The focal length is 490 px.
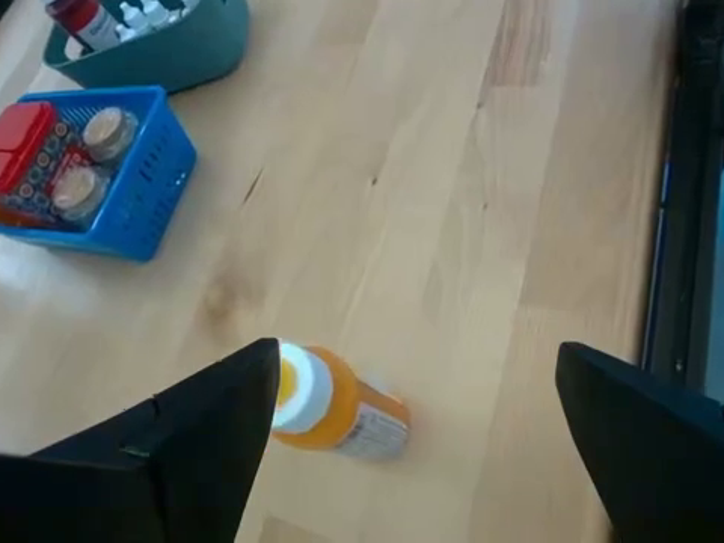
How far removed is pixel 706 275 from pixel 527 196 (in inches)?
3.49

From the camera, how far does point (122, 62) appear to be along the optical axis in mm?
366

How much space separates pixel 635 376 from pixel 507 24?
0.945 ft

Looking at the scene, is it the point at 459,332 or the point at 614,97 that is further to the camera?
the point at 614,97

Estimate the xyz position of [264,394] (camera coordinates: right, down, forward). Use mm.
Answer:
(-19, 24, 96)

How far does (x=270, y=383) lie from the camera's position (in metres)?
0.100

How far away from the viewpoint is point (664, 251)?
217 mm

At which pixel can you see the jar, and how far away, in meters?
(338, 408), 0.163 meters

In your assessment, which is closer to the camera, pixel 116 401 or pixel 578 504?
pixel 578 504

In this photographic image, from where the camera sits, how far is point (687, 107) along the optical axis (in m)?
0.241

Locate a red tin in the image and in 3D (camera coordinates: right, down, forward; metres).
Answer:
(9, 144), at (-0.213, -0.077, 0.298)

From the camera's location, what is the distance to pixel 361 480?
22.5cm

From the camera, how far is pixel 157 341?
303mm

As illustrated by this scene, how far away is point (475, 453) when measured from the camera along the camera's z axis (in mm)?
213

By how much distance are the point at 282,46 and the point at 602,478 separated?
14.89 inches

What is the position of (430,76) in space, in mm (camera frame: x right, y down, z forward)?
(44, -125, 313)

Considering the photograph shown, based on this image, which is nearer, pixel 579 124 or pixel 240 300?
pixel 579 124

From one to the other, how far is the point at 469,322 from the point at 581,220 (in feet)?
0.245

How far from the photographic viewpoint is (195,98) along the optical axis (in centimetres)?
39.4
